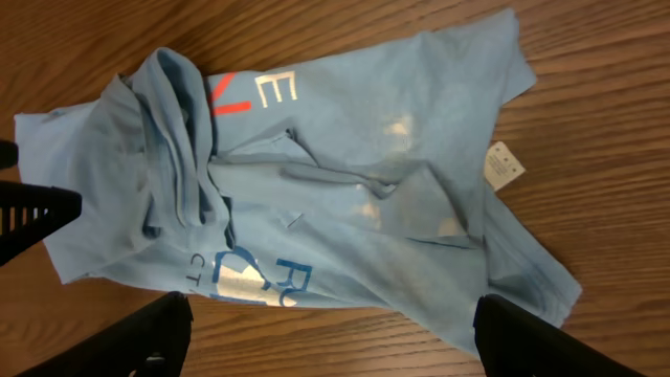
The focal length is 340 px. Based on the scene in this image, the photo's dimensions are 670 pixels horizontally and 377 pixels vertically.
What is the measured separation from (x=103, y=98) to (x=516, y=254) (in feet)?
1.14

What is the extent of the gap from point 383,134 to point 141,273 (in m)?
0.27

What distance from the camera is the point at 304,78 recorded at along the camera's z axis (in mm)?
245

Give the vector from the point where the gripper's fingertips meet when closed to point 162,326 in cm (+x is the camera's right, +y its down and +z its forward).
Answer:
(-4.0, -0.2, -1.5)

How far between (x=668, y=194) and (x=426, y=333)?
7.08 inches

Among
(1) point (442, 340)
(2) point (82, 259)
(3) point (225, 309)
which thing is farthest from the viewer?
(2) point (82, 259)

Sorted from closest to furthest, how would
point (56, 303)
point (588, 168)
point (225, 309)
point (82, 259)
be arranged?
point (588, 168), point (225, 309), point (82, 259), point (56, 303)

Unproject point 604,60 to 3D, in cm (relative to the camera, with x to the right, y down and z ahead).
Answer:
(16.5, -7.7, 20.3)

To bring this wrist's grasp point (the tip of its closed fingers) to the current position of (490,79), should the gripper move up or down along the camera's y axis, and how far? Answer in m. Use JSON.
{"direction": "up", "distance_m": 0.097}

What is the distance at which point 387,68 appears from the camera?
0.23 meters

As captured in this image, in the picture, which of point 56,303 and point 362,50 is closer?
point 362,50

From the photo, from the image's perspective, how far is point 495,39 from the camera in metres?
0.19

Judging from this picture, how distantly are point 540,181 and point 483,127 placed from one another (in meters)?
0.06

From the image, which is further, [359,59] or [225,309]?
[225,309]

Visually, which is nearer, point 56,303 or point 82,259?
point 82,259

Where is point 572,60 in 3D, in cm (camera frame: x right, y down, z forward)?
(14.9, -7.9, 20.8)

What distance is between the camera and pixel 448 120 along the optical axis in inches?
8.09

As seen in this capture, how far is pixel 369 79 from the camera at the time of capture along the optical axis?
23.3 cm

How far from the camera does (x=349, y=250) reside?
0.856 feet

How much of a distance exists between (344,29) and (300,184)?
119 mm

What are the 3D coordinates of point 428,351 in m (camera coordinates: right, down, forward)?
(0.076, 0.129, 0.265)

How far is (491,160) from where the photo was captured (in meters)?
0.23

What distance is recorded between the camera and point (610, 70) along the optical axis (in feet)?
0.67

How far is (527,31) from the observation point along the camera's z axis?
214 millimetres

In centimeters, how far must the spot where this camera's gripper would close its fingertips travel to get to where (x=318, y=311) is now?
20.9

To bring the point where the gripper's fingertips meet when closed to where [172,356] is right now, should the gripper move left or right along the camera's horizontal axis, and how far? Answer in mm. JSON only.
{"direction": "left", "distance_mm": 40}

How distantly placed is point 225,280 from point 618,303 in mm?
295
